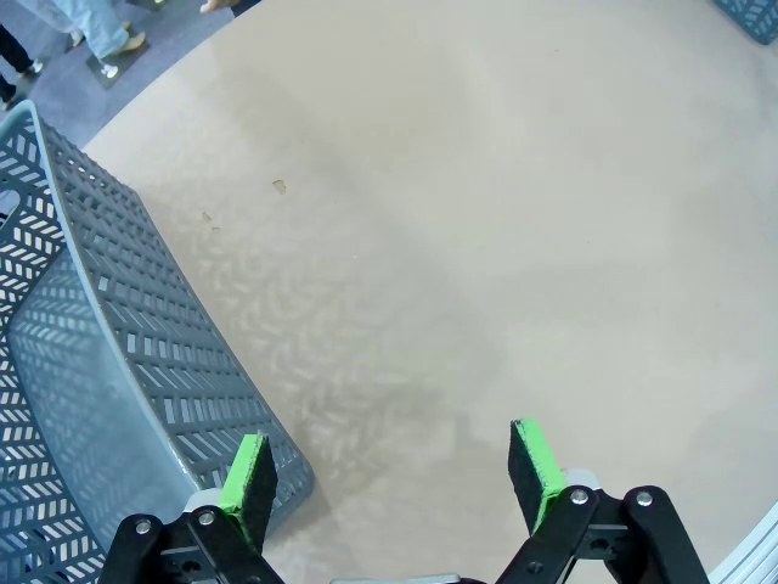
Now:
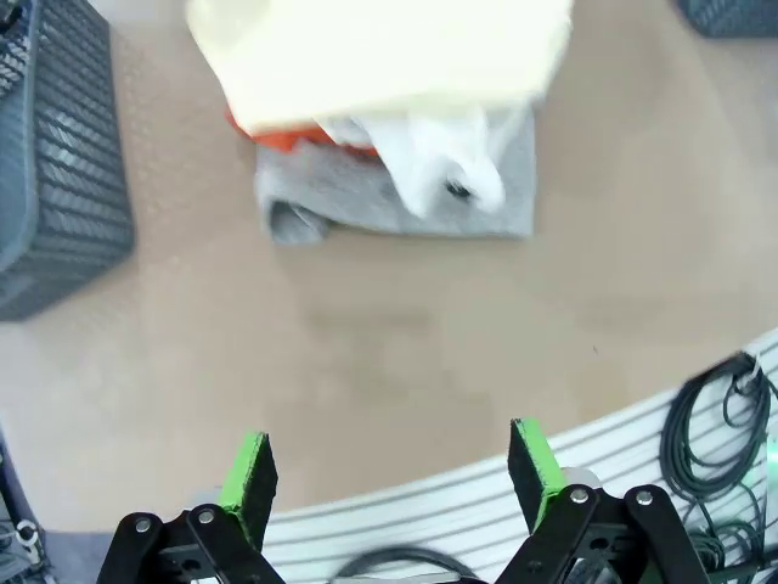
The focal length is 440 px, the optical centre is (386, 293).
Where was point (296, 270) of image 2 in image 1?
[547, 441]
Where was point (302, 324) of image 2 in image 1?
hidden
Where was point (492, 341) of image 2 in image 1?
[744, 418]
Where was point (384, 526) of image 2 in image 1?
out of view
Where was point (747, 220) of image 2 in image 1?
out of view
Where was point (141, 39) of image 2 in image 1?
[187, 202]
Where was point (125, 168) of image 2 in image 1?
[246, 384]
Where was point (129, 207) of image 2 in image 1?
[280, 436]
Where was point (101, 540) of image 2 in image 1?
out of view
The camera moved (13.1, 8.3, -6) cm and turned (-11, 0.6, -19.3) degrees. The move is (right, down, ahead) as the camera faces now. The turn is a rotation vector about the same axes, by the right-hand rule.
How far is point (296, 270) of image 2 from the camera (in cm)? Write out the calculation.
Same point in image 1: (547, 441)
Lens distortion: too large to triangulate
Depth ≈ 31.2 cm
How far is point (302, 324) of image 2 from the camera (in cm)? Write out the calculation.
Same point in image 1: hidden, so can't triangulate
Depth ≈ 31.1 cm
